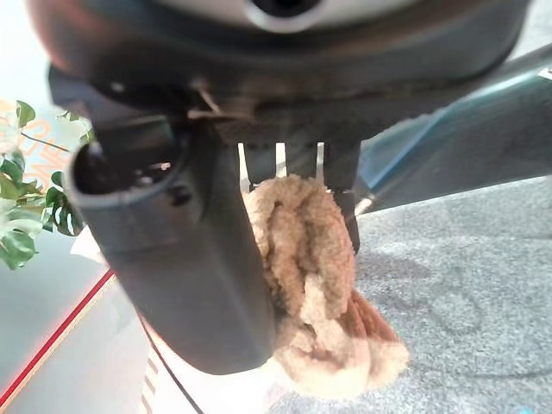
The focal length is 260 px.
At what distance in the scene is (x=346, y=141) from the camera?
0.080 meters

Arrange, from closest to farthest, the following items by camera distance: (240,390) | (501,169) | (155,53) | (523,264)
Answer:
(155,53) → (501,169) → (523,264) → (240,390)

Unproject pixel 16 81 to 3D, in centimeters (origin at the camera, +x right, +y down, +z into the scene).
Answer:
(-108.4, -55.7, 105.4)

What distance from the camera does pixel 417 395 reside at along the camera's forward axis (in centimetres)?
37.5

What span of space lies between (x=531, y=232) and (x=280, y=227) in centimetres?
49.7

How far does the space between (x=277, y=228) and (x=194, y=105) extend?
0.049 m

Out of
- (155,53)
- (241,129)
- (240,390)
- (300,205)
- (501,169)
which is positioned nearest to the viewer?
(155,53)

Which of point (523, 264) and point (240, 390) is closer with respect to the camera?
point (523, 264)

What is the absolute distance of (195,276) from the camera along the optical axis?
2.37 inches

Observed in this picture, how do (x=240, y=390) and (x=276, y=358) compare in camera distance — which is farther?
(x=240, y=390)

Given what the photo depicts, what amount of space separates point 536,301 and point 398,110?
45.5 centimetres

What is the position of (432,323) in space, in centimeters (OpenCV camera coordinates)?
(24.5, 17.0, 41.5)

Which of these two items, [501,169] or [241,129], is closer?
[241,129]

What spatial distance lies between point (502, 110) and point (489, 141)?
0.023m

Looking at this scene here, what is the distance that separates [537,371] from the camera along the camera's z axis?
1.013 feet

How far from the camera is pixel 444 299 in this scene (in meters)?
0.423

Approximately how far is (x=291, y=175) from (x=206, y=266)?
0.166ft

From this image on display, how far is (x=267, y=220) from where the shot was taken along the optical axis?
0.092m

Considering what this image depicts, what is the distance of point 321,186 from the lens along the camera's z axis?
97 mm

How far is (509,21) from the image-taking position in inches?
1.84

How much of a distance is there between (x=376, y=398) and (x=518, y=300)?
0.822 feet

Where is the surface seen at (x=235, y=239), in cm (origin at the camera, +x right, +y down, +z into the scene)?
(-1.0, 0.6, 6.3)

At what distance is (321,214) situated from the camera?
0.091m
